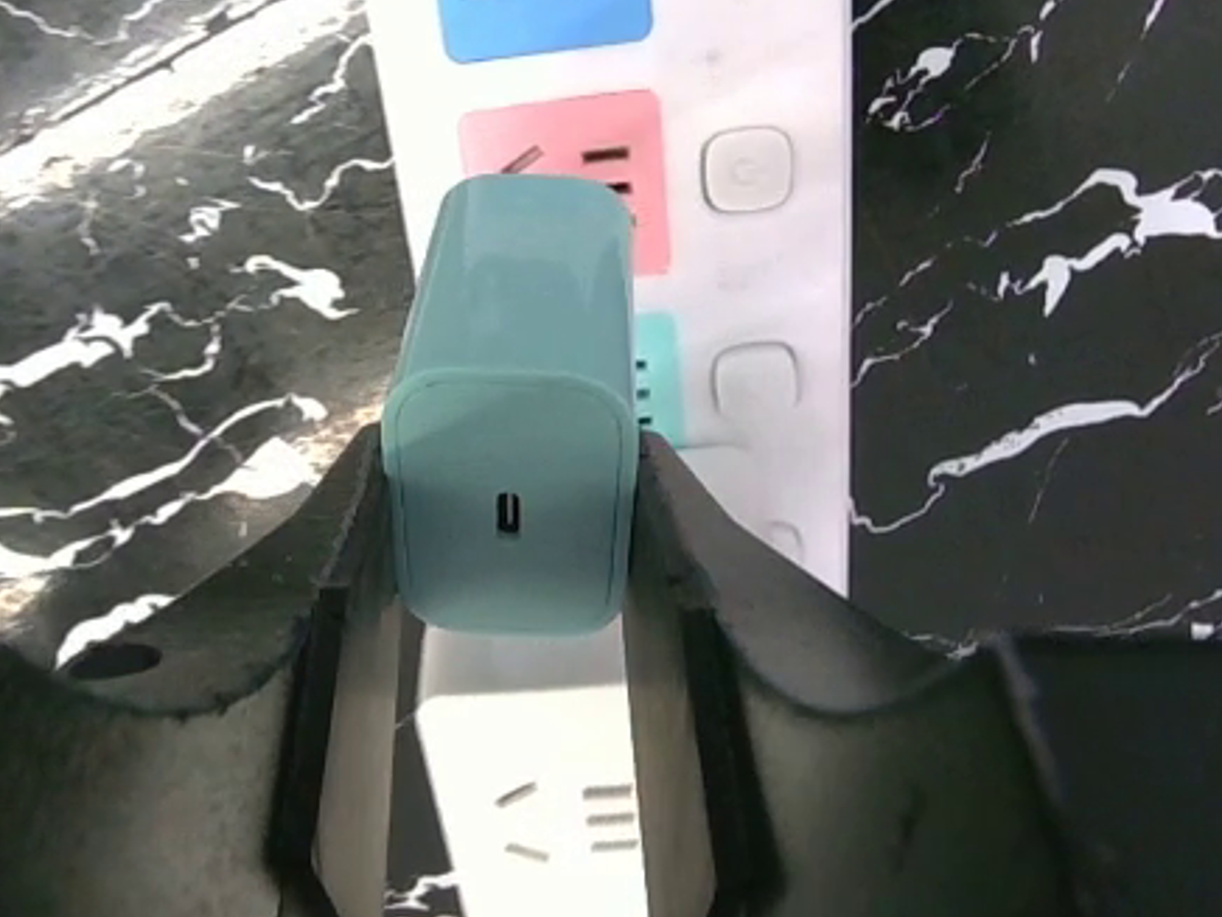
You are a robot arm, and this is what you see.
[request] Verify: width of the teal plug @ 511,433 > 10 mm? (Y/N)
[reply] Y
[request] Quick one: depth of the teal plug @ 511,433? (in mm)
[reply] 117 mm
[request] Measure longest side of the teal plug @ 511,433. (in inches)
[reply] 2.3 in
